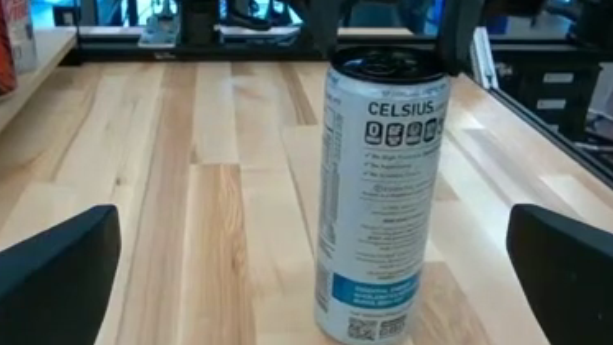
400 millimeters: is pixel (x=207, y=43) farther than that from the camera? Yes.
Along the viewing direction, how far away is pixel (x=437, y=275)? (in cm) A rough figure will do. 36 centimeters.
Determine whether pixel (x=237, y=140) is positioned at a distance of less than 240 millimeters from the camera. No.
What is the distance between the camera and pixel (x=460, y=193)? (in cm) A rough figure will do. 46 centimeters.
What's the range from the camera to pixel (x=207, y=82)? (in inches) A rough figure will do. 25 inches.
